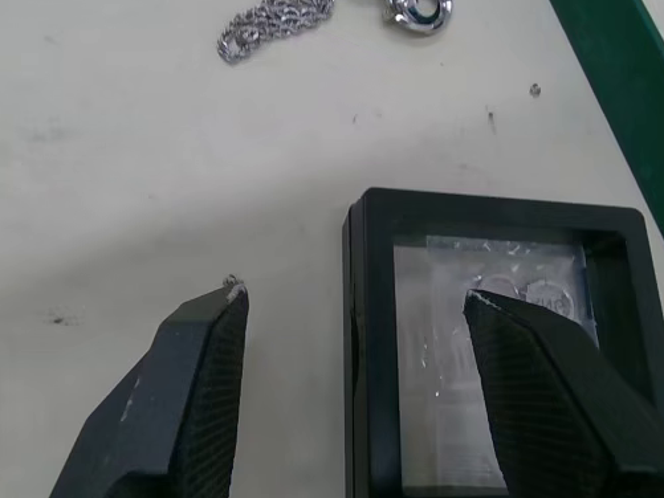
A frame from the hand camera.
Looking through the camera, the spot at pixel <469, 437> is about 11 cm away.
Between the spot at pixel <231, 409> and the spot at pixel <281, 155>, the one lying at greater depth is the spot at pixel <281, 155>.
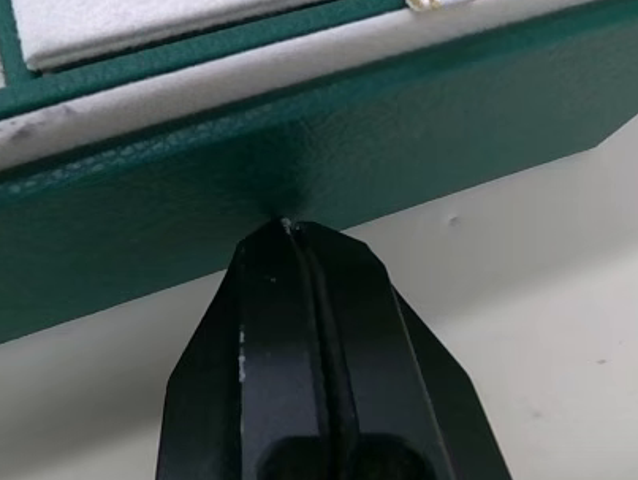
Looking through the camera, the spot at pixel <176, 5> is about 7 cm away.
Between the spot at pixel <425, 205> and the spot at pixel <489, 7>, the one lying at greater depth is the spot at pixel <425, 205>.
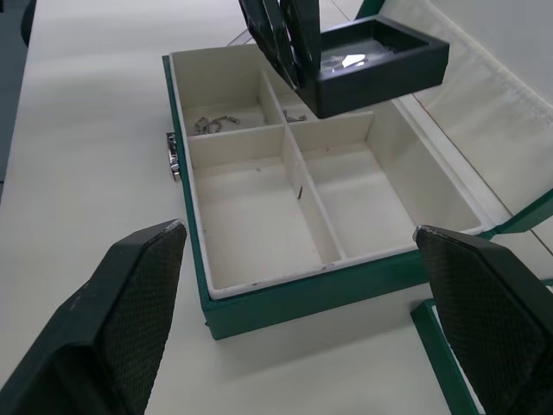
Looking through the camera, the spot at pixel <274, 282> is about 16 cm away.
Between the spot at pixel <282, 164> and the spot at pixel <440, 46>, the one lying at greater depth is the spot at pixel <282, 164>.
